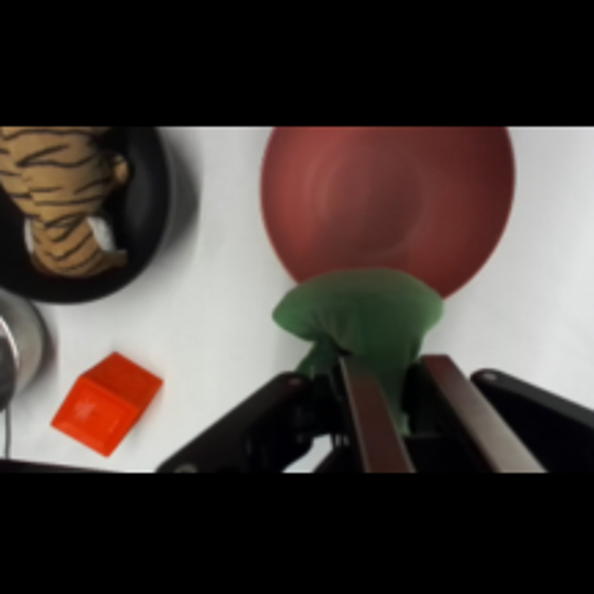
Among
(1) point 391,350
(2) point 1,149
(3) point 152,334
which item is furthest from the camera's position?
(3) point 152,334

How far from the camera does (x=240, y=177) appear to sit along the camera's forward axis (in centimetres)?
28.7

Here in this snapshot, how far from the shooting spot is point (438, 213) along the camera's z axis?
0.277 metres

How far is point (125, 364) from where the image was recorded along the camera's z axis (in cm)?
31.6

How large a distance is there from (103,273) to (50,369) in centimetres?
13.6

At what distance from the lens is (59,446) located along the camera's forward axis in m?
0.347

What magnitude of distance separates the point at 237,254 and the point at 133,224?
0.094 m

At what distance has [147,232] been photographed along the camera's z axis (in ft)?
0.960

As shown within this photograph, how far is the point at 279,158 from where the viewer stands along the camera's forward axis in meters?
0.239

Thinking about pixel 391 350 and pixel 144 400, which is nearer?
pixel 391 350

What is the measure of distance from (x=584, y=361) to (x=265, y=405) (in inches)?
14.08

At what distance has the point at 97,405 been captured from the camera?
281 mm

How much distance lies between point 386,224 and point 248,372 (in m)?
0.189

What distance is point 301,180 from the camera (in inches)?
10.79

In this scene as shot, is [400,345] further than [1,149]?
No

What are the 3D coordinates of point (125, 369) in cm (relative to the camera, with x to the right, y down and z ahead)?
(-15.9, 6.8, 31.0)

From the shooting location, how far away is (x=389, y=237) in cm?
28.9

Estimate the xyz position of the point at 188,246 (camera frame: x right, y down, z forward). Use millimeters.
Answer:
(-97, -46, 301)

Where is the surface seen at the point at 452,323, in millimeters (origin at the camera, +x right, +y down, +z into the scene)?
(145, 25, 308)

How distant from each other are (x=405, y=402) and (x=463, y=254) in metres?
0.171

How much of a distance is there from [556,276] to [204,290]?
321 mm

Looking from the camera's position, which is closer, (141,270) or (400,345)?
(400,345)

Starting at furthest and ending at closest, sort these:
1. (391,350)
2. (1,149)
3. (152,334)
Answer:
(152,334) → (1,149) → (391,350)
